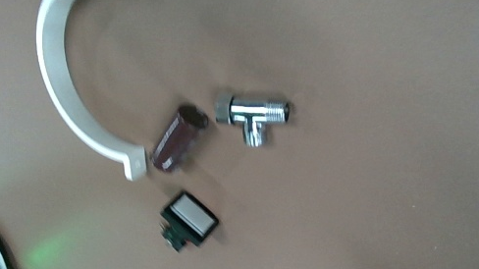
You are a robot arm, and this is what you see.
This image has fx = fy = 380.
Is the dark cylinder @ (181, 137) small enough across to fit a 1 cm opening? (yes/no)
no

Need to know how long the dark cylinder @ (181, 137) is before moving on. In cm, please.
6.5 cm

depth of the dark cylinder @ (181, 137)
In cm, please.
32.4 cm

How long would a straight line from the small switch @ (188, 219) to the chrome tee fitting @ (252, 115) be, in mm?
126 mm

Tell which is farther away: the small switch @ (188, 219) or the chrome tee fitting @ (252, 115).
the small switch

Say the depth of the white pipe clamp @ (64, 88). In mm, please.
365 mm

